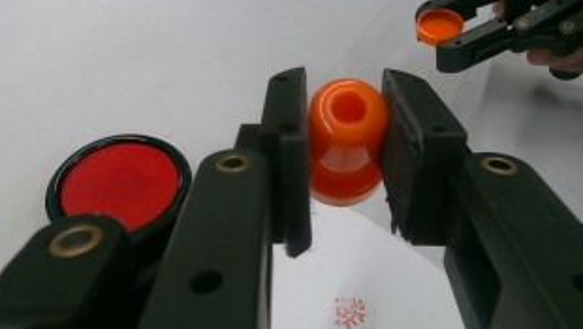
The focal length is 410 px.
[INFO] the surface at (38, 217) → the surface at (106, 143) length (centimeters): 4.8
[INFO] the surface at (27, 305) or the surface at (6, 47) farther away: surface at (6, 47)
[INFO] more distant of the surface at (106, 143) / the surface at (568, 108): surface at (568, 108)
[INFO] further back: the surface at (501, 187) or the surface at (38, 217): surface at (38, 217)
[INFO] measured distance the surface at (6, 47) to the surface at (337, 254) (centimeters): 26.0
